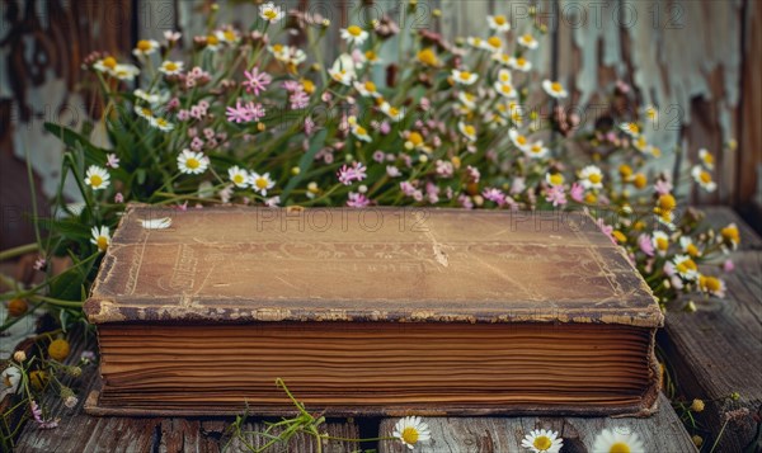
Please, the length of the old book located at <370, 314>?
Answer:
248 mm.
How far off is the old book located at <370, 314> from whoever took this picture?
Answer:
649 mm.
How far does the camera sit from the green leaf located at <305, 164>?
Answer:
809 mm.
